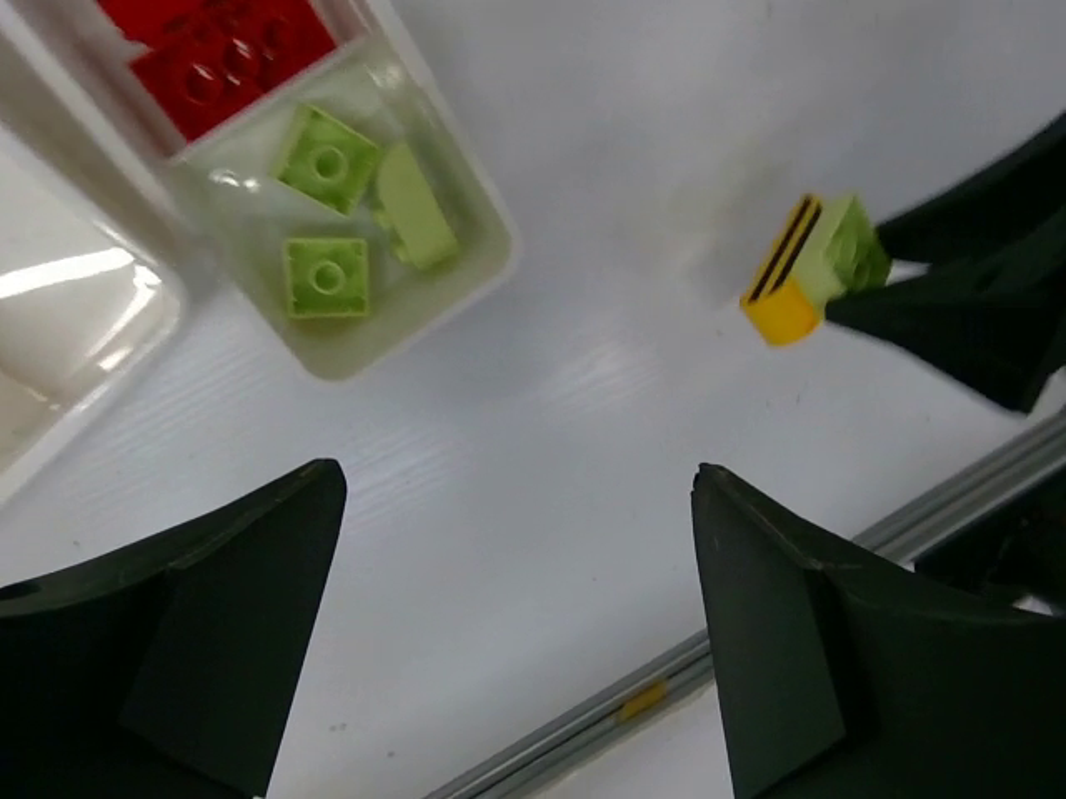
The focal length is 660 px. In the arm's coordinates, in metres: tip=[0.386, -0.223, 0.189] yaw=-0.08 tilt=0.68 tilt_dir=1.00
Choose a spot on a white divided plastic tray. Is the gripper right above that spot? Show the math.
White divided plastic tray: at (425, 320)
Where the gripper would land: (390, 338)
Gap right in the picture ≈ 0.005 m
Gap up in the picture ≈ 0.016 m
Picture right, in the arm's axes = (cos(yaw), sin(yaw)) = (cos(-0.08), sin(-0.08)) = (0.997, -0.080)
Picture up, in the arm's axes = (-sin(yaw), cos(yaw)) = (0.080, 0.997)
Move = gap right × picture right + gap up × picture up = 0.005 × (0.997, -0.080) + 0.016 × (0.080, 0.997) = (0.006, 0.016) m
Goal = tip + move = (0.386, -0.223) + (0.006, 0.016) = (0.392, -0.207) m
Distance to move = √(0.006² + 0.016²) = 0.017 m
Lined up (within 0.02 m)? 0.017 < 0.02, so yes
